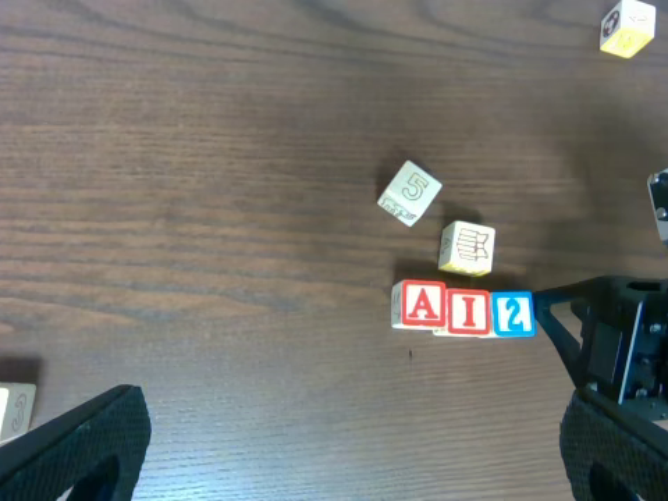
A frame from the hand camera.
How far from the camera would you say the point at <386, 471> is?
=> The distance from the camera to the point at <386, 471> is 297mm.
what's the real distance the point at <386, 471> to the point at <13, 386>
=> The real-world distance between the point at <386, 471> and the point at <13, 386> is approximately 231mm.
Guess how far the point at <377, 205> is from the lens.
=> Seen from the camera, the point at <377, 205> lies at a depth of 333mm.
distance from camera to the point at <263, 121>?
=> The distance from the camera to the point at <263, 121> comes out to 337mm.
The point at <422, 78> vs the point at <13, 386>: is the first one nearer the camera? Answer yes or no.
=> no
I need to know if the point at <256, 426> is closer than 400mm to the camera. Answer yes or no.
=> yes
